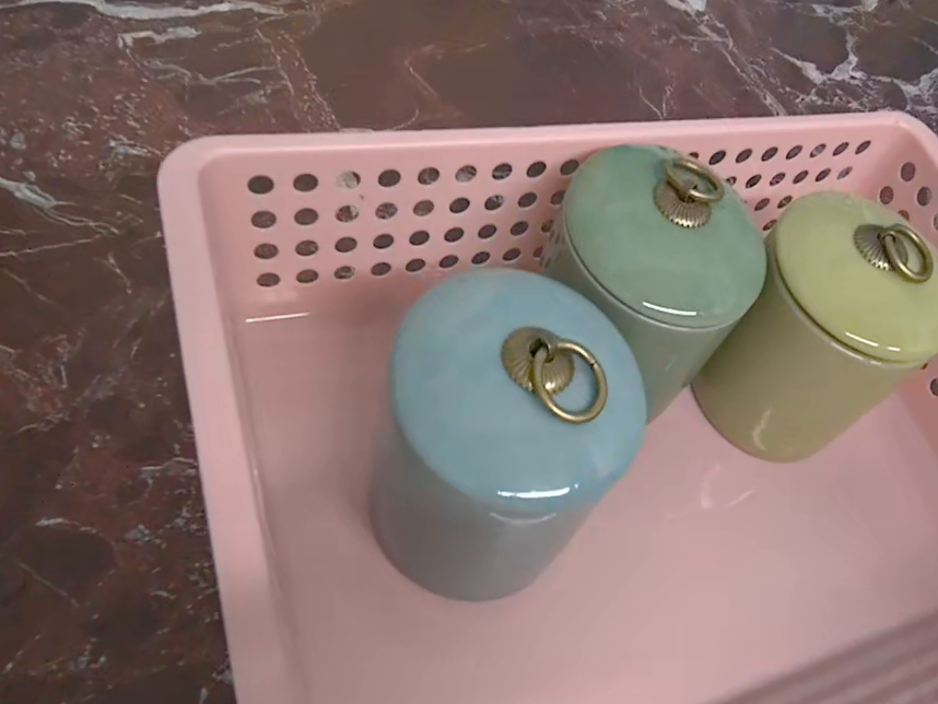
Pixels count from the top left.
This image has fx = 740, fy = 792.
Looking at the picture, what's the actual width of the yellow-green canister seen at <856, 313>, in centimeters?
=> approx. 6.5 cm
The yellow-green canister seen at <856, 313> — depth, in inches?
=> approx. 10.6 in
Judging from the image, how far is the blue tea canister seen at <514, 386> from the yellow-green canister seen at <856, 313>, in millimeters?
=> approx. 140 mm
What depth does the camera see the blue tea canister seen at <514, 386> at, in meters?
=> approx. 0.208 m
